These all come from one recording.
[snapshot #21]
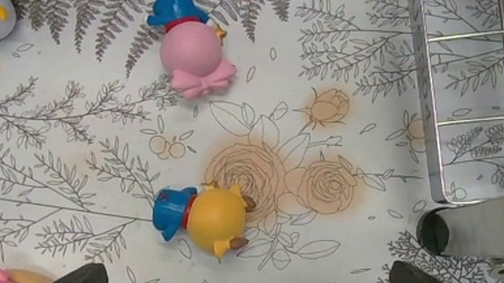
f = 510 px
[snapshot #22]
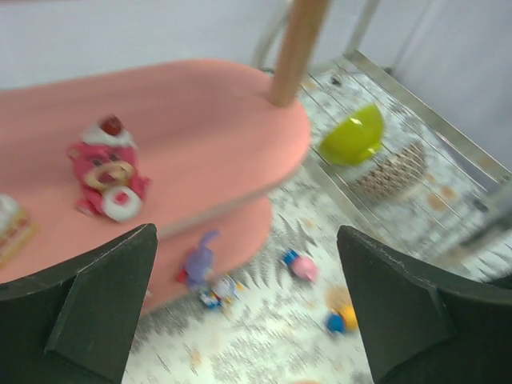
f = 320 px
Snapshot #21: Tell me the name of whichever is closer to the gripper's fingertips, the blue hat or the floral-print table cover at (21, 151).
blue hat

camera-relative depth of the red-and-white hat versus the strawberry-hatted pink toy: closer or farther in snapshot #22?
closer

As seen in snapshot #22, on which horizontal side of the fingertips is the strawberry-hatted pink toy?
right

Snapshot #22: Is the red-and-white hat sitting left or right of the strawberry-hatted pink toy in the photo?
left

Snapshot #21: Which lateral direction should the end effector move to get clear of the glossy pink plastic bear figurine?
right

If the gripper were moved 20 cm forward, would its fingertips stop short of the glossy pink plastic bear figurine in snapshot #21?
No

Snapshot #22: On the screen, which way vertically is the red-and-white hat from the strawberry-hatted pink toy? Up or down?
up

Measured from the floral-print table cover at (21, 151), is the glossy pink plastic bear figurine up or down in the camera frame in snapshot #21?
up

